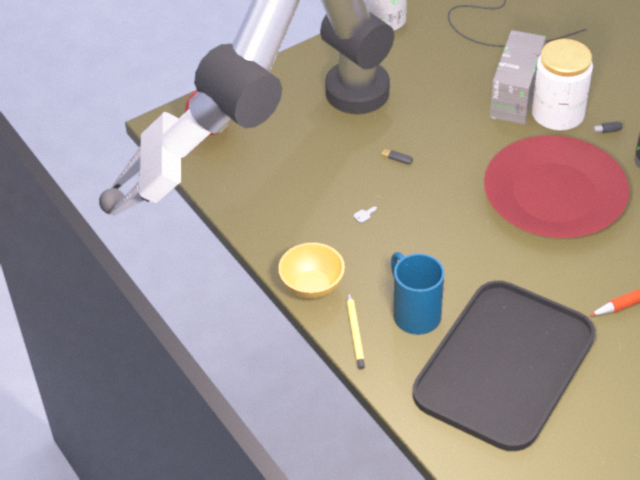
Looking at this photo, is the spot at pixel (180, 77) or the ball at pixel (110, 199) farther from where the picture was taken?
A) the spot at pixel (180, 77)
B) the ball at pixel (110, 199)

A) the spot at pixel (180, 77)

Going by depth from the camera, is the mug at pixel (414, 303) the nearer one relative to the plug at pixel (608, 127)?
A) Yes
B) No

A) Yes

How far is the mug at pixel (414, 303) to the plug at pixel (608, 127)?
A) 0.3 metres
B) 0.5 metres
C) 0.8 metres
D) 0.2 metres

B) 0.5 metres

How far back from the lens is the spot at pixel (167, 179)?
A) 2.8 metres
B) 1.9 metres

B) 1.9 metres

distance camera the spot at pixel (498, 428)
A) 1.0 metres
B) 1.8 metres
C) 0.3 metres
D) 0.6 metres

B) 1.8 metres

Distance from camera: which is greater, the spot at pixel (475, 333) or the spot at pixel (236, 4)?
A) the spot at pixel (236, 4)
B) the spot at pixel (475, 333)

A) the spot at pixel (236, 4)

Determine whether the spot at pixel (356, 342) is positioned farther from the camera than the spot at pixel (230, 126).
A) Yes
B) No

B) No

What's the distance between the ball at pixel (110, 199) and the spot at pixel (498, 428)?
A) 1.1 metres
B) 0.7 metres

B) 0.7 metres

